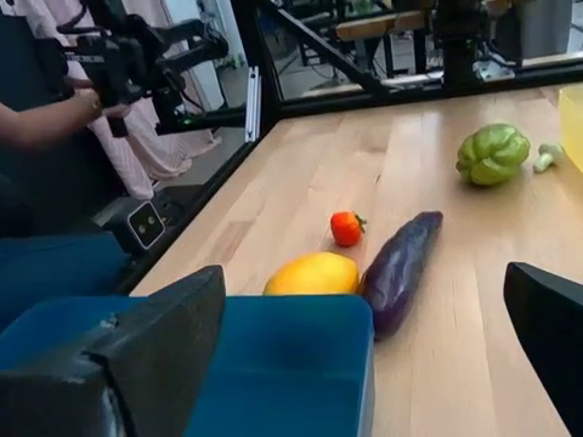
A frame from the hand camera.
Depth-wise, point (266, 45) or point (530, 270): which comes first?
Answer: It looks like point (530, 270) is nearer.
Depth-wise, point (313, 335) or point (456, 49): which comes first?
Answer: It looks like point (313, 335) is nearer.
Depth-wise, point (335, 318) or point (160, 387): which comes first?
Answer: It looks like point (160, 387) is nearer.
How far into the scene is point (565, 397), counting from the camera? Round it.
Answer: 8 cm from the camera.
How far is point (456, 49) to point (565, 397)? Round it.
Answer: Close to 70 cm.
